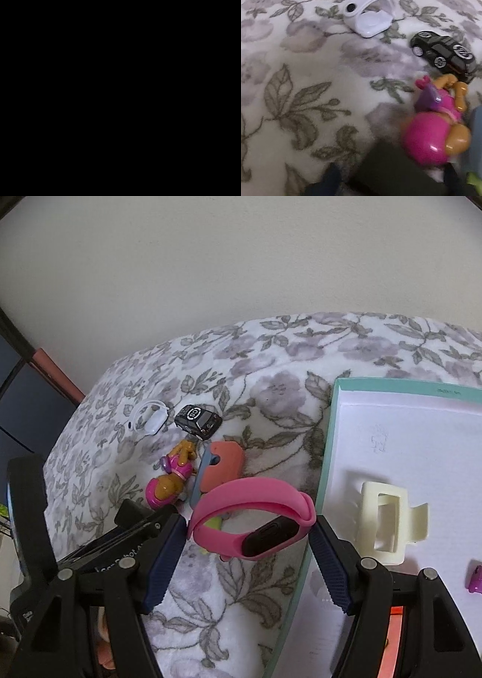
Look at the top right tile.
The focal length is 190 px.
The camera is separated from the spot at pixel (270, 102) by 0.145 meters.
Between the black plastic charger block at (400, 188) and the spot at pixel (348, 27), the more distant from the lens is the spot at pixel (348, 27).
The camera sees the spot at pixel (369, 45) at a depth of 0.186 meters.
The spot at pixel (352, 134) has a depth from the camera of 0.136 meters.
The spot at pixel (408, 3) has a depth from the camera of 0.239 meters.
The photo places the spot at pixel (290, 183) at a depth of 0.114 meters.
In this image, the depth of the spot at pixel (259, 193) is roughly 0.108 meters.
